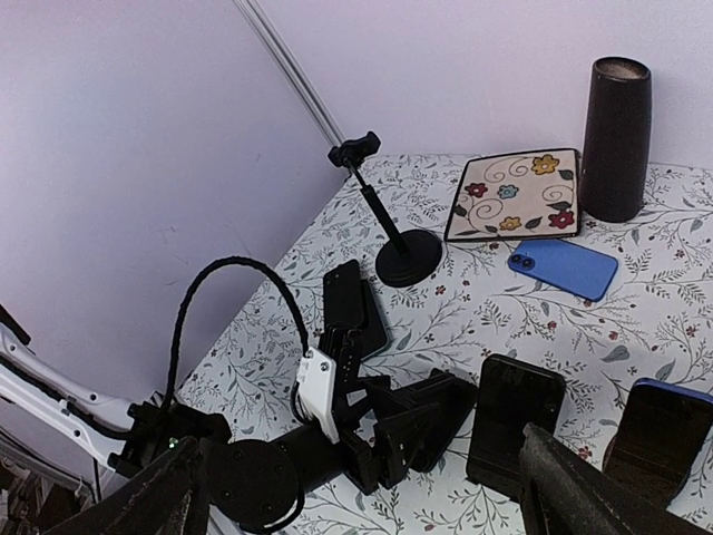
**From this vantage point, how far off is the surface at (549, 207)? Tell me briefly.**
20.3 inches from the camera.

**which one is more distant the surface at (347, 246) or the surface at (442, 381)
Tell me briefly.**
Farther: the surface at (347, 246)

**Now find how far the surface at (318, 507) is from the surface at (634, 197). Answer in a sentence.**
My estimate is 22.1 inches.

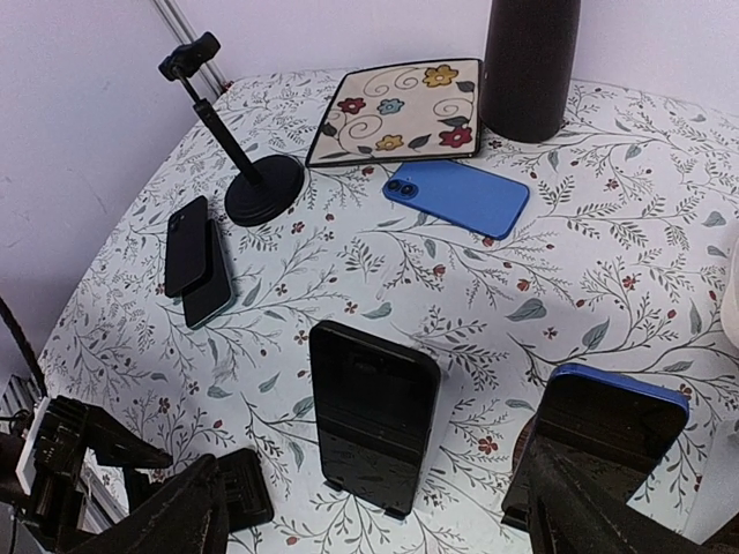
**From this vantage point, how far off is the surface at (605, 64)? Tell me briefly.**
15.4 inches from the camera.

**which one is more distant the surface at (217, 185) or the surface at (506, 327)
Tell me briefly.**
Farther: the surface at (217, 185)

**Now find how far the surface at (331, 136) is from the surface at (286, 507). Answer in a sentence.**
My estimate is 16.7 inches.

